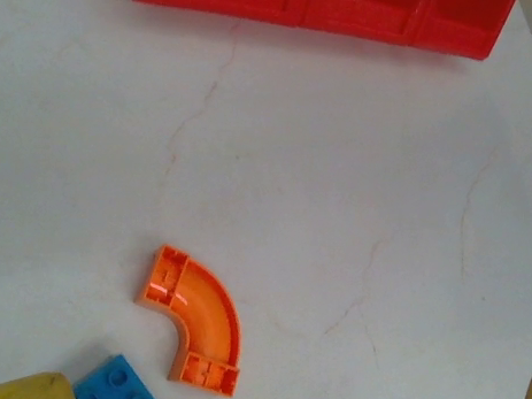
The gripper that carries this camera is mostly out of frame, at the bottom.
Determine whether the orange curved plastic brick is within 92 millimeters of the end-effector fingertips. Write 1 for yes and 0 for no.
0

